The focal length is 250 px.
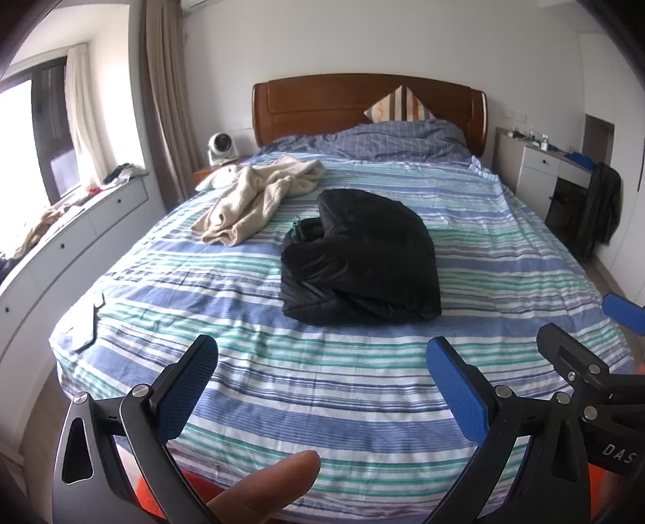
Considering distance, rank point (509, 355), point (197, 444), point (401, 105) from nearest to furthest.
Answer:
point (197, 444)
point (509, 355)
point (401, 105)

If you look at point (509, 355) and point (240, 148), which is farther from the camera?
point (240, 148)

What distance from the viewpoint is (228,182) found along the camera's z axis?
1.035 metres

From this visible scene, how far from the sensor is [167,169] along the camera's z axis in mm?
1691

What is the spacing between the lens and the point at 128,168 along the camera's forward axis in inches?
55.67

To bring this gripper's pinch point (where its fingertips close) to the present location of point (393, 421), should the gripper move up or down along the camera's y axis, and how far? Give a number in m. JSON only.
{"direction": "down", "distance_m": 0.175}

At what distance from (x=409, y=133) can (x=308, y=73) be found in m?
0.921

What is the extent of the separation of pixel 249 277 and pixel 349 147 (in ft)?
4.233

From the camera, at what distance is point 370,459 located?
0.787 feet

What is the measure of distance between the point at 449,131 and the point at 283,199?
129.8 cm

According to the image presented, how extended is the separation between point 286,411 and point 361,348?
15.8 cm

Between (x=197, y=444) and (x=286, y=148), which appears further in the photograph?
(x=286, y=148)

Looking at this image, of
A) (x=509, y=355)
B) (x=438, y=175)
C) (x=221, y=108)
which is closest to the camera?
(x=509, y=355)

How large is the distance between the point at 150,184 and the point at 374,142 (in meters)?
1.779

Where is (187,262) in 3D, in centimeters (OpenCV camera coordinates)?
(-35.7, -1.3, 59.7)

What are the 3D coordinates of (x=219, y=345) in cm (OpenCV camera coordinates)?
(-18.1, 13.9, 40.3)

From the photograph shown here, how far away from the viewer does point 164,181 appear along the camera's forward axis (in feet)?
5.750

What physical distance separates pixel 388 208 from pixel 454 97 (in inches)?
65.67

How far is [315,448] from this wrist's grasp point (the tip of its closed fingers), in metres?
0.232

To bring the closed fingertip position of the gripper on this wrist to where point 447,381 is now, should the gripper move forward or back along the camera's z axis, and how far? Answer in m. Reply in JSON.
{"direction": "back", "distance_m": 0.044}

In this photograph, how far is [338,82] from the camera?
145.2 centimetres

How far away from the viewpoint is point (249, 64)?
1466 mm

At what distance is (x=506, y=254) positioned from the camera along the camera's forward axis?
1.887 feet

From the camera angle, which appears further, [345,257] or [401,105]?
[401,105]

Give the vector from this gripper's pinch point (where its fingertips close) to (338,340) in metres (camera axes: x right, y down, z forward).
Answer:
(0.029, 0.088, 0.278)

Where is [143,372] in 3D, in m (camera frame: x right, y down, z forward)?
(-0.319, 0.187, 0.334)

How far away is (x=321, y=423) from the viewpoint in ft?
0.948
